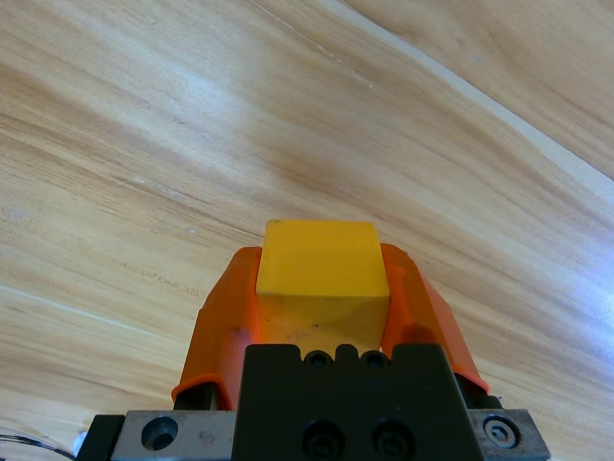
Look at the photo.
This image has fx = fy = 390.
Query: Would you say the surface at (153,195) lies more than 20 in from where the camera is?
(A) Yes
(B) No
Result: B
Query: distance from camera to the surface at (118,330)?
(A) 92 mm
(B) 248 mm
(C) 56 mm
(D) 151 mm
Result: B
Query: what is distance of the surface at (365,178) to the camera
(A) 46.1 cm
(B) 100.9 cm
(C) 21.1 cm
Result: C
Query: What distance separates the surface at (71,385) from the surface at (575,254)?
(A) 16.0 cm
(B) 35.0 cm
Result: B
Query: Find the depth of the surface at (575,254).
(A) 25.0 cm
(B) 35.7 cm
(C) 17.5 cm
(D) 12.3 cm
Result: A
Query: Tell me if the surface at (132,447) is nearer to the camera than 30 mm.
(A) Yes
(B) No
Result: B
